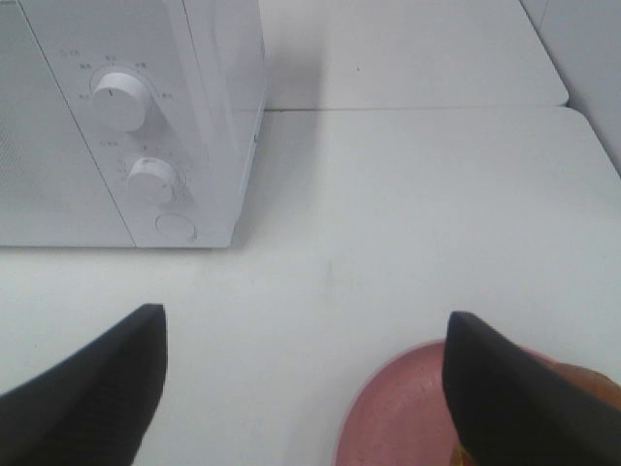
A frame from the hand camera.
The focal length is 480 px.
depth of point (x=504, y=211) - 468mm
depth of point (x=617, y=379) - 348mm
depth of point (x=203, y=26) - 383mm
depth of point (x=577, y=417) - 72mm
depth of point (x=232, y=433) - 359mm
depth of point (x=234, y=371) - 392mm
